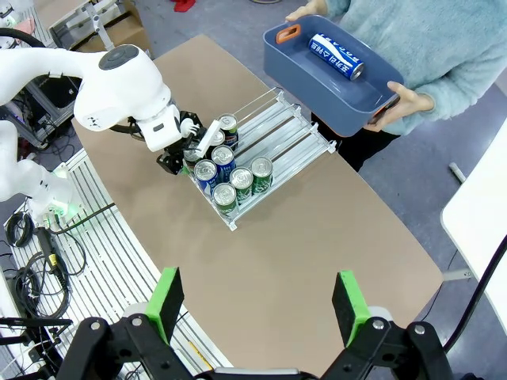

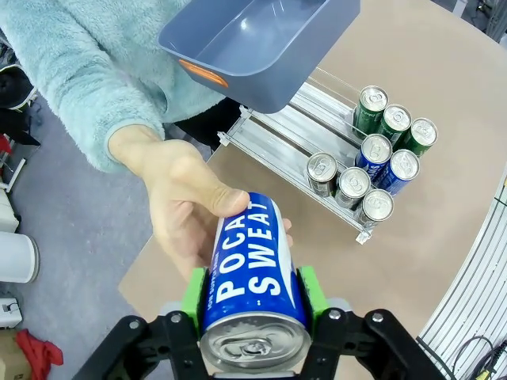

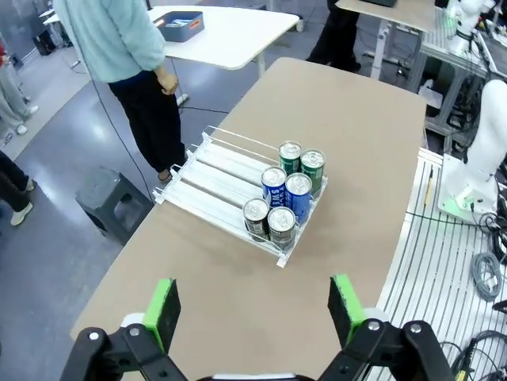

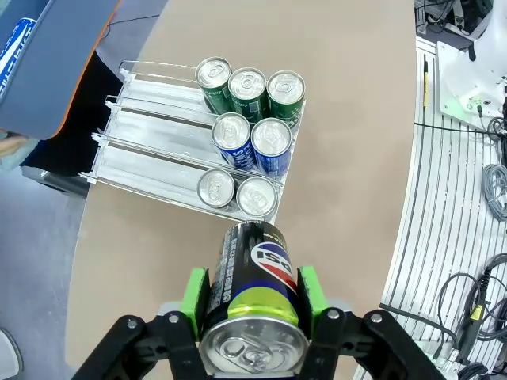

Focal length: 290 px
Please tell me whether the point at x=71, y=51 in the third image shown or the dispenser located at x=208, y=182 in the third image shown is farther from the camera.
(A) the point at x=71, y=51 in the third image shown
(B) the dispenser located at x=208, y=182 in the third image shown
A

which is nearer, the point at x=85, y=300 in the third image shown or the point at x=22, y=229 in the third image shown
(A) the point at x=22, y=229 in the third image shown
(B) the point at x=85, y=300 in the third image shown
B

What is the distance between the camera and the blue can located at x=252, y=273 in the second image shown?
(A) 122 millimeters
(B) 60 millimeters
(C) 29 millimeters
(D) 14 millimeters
A

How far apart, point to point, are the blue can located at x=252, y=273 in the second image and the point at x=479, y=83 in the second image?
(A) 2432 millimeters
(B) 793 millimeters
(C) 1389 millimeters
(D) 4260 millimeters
B

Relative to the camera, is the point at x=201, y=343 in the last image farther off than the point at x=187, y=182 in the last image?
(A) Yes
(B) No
B

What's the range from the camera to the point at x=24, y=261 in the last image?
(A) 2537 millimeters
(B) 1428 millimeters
B

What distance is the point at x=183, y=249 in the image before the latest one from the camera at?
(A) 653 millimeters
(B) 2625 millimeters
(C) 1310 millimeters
A

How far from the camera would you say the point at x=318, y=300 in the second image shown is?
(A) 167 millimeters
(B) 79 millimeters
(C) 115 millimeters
C

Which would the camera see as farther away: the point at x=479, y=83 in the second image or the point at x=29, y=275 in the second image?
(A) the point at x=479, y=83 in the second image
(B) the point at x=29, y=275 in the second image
B

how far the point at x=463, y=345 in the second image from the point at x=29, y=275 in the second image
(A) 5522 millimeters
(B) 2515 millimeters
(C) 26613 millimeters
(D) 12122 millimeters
B

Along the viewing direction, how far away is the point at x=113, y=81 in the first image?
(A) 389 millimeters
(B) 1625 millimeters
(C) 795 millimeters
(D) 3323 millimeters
A

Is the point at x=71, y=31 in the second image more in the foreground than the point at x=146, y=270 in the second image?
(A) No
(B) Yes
B

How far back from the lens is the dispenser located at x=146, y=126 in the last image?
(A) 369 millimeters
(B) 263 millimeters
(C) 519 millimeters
C

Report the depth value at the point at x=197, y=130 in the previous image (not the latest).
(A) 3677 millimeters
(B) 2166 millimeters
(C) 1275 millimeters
B

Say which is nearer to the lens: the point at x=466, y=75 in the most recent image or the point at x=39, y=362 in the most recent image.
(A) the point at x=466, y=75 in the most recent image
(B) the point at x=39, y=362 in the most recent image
A

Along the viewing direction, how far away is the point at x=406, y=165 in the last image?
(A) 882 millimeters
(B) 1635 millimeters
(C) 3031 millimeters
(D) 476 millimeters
D

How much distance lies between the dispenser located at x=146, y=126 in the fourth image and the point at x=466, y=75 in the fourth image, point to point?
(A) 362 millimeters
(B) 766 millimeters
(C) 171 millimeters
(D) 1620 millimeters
B

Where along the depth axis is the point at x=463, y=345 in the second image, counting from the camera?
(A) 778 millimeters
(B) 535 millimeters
B

